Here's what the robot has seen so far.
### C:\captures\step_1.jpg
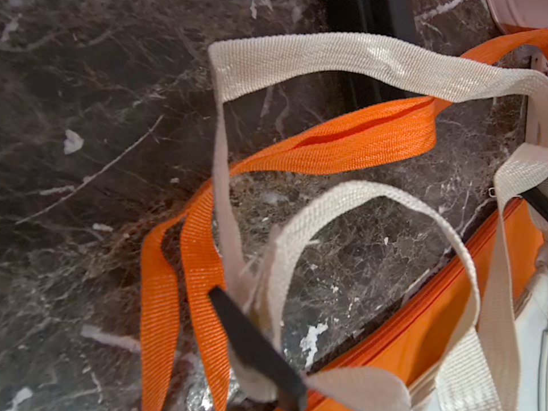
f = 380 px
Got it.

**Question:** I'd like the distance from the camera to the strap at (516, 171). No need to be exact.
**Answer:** approx. 21 centimetres

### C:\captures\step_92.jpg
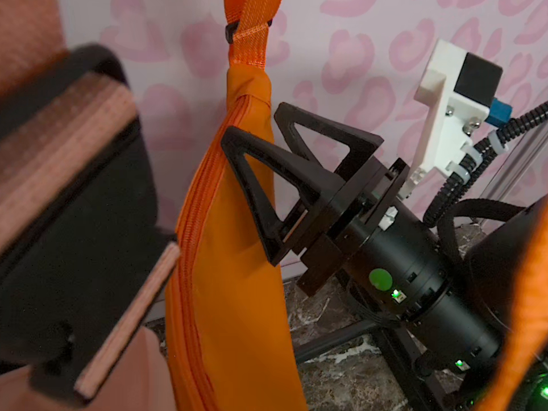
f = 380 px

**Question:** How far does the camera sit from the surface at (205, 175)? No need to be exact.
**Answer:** approx. 25 centimetres

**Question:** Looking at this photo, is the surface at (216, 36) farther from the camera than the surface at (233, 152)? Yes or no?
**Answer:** yes

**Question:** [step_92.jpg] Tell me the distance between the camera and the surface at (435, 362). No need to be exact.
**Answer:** approx. 23 centimetres

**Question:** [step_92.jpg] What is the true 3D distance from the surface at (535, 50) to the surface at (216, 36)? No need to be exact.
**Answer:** approx. 45 centimetres

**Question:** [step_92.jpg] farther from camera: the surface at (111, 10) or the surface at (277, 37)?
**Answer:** the surface at (277, 37)

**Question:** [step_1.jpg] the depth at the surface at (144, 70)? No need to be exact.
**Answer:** approx. 18 centimetres

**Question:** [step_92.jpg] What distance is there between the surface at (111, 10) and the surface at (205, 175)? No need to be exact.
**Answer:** approx. 13 centimetres

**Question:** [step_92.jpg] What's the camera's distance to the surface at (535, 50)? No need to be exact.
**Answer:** approx. 48 centimetres

